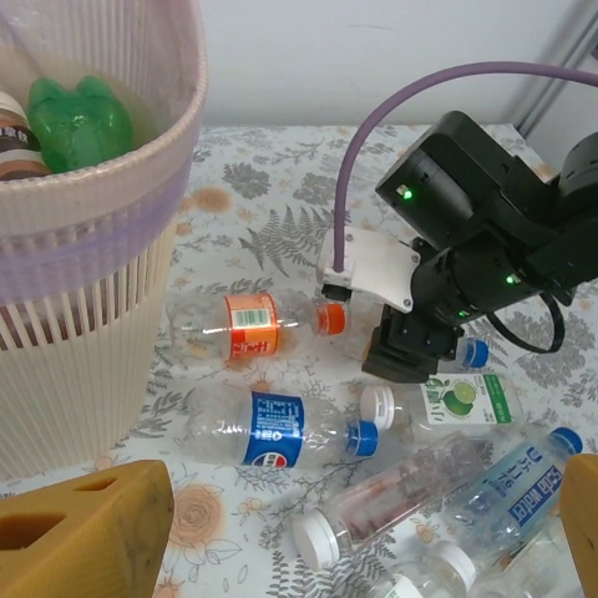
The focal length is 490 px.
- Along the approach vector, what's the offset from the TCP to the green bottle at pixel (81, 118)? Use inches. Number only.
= 9.8
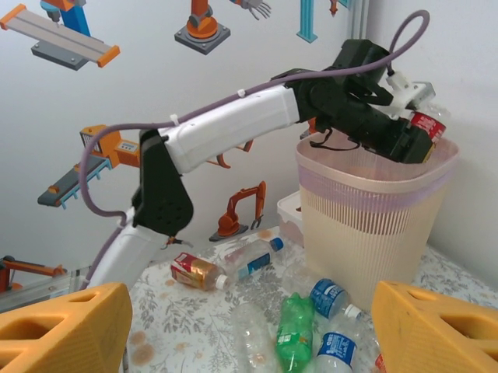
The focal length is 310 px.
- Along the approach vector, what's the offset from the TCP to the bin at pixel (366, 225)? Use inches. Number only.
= 13.5
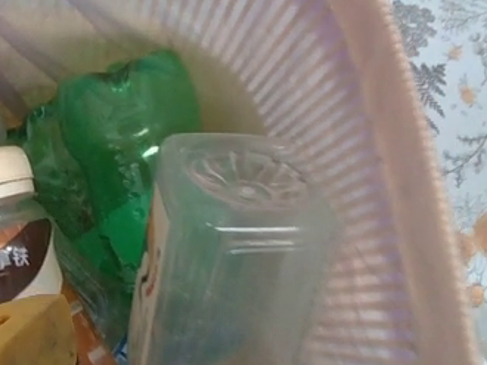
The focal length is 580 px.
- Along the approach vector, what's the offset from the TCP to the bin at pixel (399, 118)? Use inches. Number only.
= 3.2
